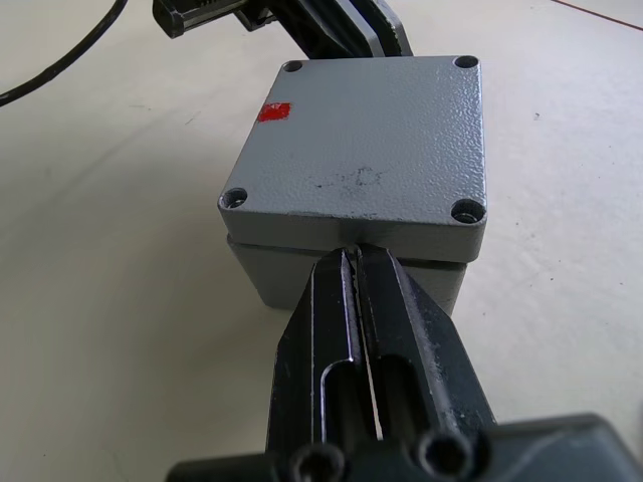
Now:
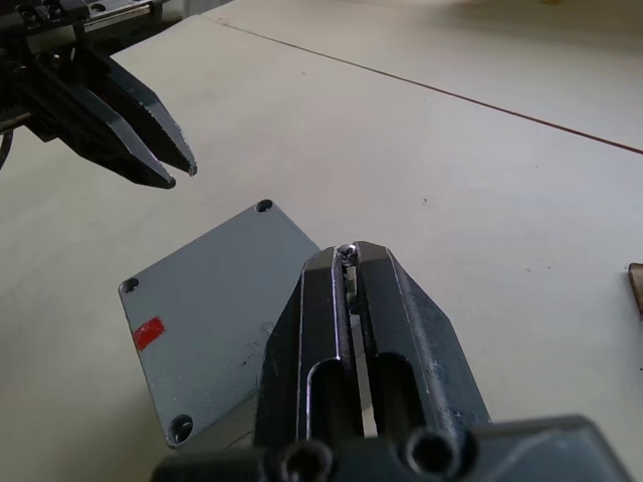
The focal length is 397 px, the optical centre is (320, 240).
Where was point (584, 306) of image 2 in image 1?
out of view
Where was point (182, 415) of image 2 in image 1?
moved
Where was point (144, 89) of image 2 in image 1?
out of view
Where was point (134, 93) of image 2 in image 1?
out of view
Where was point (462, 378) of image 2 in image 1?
on the gripper
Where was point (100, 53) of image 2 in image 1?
out of view
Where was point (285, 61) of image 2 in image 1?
out of view
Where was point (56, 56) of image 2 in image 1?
out of view
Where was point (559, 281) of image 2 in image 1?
out of view
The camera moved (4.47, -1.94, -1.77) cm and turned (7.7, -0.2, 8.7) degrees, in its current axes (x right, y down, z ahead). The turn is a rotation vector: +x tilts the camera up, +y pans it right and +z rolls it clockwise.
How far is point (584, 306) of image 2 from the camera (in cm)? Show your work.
Match in image 1: out of view, so can't triangulate
Estimated depth ≈ 15.4 cm
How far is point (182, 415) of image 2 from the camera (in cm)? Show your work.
Match in image 1: it moved, so can't triangulate
Estimated depth ≈ 11.0 cm
